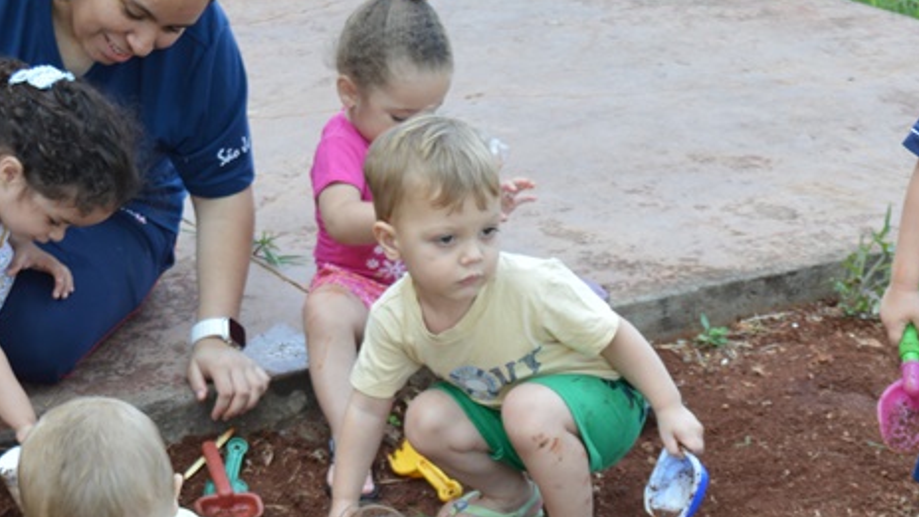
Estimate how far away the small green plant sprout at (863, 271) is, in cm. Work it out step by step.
Edge pixels: (889, 207), (855, 318)
Physical size ≈ 27.8 cm
Size in pixels = √((889 − 855)² + (318 − 207)²) = 116 px
Focal length ≈ 1900 px
Depth = focal length × physical size / size in pixels = 1900 × 27.8 / 116 = 455.3 cm
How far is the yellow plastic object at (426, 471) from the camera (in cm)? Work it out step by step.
Edge pixels: (394, 450), (453, 499)
Physical size ≈ 15.7 cm
Size in pixels = √((453 − 394)² + (499 − 450)²) = 77 px
Depth = focal length × physical size / size in pixels = 1900 × 15.7 / 77 = 387.4 cm
